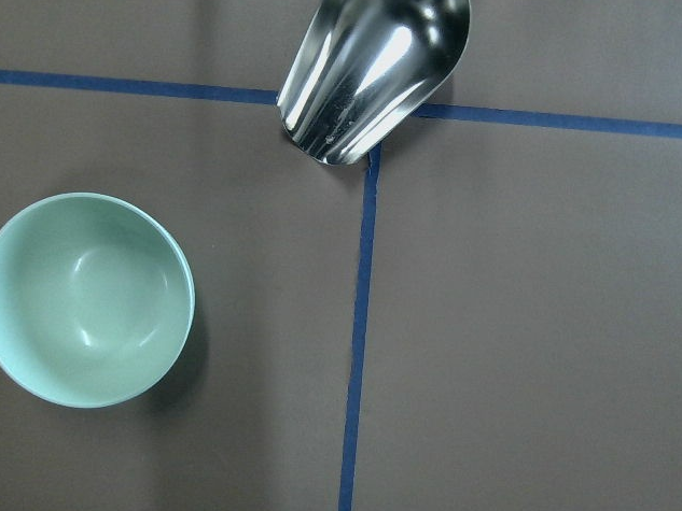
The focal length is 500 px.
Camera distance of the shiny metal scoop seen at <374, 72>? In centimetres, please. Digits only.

34.0

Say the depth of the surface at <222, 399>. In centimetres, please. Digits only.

38.0

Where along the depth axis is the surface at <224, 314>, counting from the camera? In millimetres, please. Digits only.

377

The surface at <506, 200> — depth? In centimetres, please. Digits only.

37.1

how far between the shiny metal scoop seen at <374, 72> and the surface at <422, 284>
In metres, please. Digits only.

0.156

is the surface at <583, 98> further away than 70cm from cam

no

